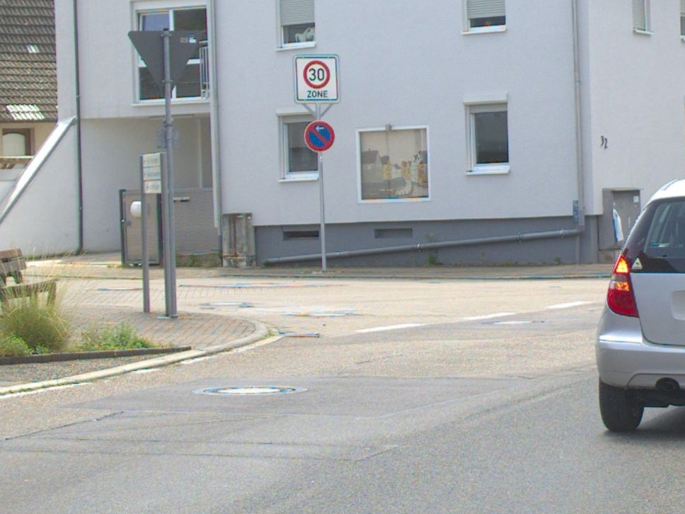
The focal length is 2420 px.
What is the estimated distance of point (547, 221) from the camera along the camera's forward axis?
45219 millimetres

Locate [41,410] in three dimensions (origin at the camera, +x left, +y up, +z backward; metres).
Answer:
(2.05, -1.04, -16.59)

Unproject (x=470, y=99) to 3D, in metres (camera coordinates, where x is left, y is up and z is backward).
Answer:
(-2.42, 2.97, -46.02)

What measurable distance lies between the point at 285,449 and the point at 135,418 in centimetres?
224

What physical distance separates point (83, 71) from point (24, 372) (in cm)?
3952

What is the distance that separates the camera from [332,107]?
47.8 metres

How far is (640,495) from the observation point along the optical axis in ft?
40.2

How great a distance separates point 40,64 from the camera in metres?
68.1

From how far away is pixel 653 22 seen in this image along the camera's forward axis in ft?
151

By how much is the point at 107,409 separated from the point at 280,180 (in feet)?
106

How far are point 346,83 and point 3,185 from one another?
47.3 ft

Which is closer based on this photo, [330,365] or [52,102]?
[330,365]

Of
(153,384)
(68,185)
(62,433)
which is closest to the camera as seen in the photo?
(62,433)

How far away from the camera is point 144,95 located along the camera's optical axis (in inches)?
2288

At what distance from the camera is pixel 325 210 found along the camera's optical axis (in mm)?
48000

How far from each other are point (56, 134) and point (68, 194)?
9971 millimetres

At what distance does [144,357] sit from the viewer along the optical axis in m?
21.6

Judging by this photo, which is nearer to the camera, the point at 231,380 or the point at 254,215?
the point at 231,380

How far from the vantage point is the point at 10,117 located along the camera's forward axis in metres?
65.6

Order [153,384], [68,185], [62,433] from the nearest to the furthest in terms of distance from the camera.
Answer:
[62,433] → [153,384] → [68,185]

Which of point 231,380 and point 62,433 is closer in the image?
point 62,433

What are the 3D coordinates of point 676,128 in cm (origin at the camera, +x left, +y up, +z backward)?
(-648, 248, -4694)

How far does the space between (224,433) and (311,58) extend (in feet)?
109
